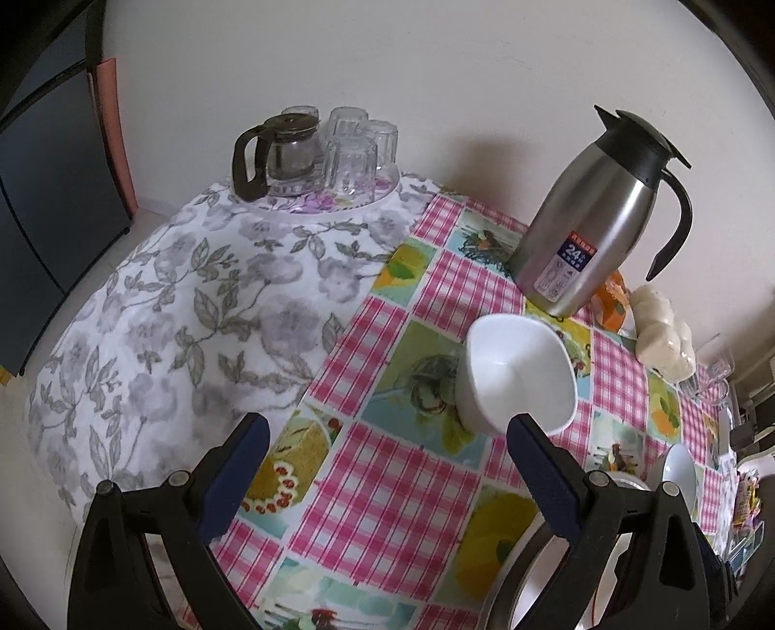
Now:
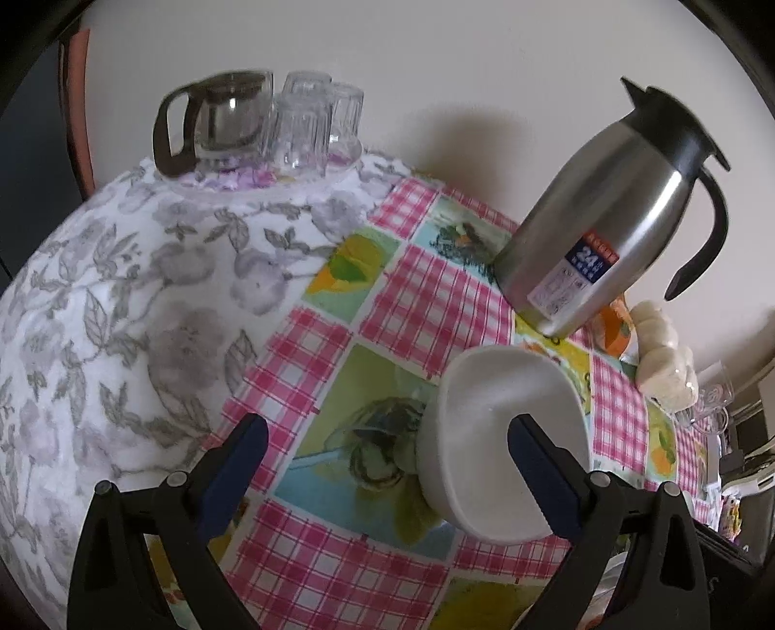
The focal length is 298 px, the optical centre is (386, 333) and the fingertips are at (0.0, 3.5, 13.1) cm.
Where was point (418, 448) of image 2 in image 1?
[456, 389]
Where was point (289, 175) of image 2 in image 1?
[345, 198]
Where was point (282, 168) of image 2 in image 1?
[338, 193]
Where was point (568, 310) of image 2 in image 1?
[567, 294]
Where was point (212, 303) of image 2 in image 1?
[306, 296]
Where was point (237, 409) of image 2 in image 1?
[332, 364]
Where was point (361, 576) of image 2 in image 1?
[418, 477]
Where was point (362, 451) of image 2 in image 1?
[418, 389]
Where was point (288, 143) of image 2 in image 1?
[345, 174]
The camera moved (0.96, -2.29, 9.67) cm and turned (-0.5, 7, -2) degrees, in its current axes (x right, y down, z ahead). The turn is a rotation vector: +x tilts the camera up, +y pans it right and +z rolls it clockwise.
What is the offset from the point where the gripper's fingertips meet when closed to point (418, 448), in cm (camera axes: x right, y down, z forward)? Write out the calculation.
In image 1: (456, 389)
Lens distortion: too large to triangulate
Depth by eye ≈ 15.9 cm
Right of the camera ≈ 1.8 cm
Down from the camera ≈ 6.5 cm
Offset = (right, down, depth) − fingertips = (1.8, 6.5, 15.9) − (0.0, 3.5, 13.1) = (1.8, 3.0, 2.8) cm
Between the fingers? no
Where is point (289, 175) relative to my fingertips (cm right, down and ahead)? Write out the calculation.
In image 1: (345, 198)
Lens distortion: too large to triangulate
Depth by eye ≈ 27.1 cm
Right of the camera ≈ -10.2 cm
Down from the camera ≈ -16.7 cm
Offset = (right, down, depth) − fingertips = (-10.2, -16.7, 27.1) − (0.0, 3.5, 13.1) = (-10.2, -20.2, 14.0) cm
Between the fingers? no
